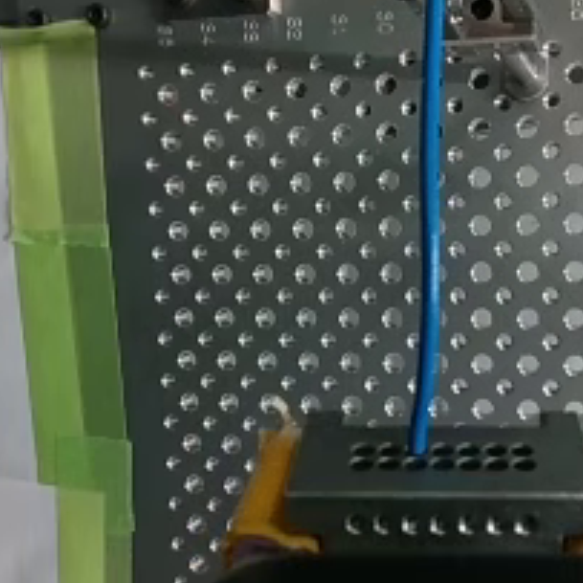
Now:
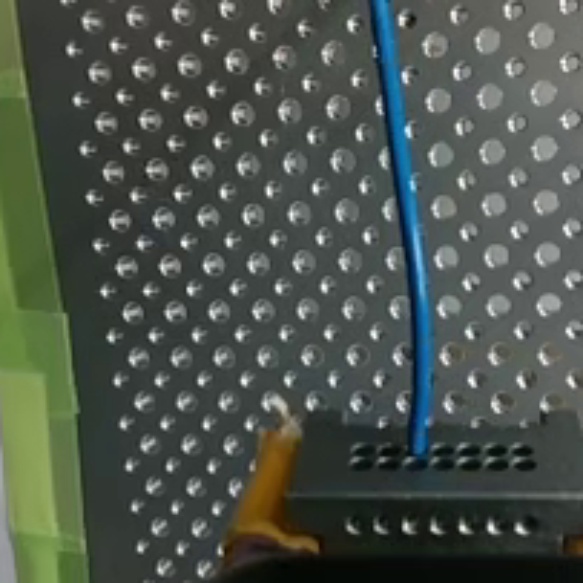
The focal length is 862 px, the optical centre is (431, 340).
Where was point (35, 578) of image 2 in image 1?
out of view
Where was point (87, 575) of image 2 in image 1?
out of view
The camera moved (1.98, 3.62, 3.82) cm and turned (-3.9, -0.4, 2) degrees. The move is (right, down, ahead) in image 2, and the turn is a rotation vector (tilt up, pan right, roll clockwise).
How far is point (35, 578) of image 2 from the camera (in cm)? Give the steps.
In image 1: out of view, so can't triangulate
Estimated depth ≈ 41.9 cm
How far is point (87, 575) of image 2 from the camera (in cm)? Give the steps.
In image 1: out of view, so can't triangulate
Estimated depth ≈ 41.3 cm
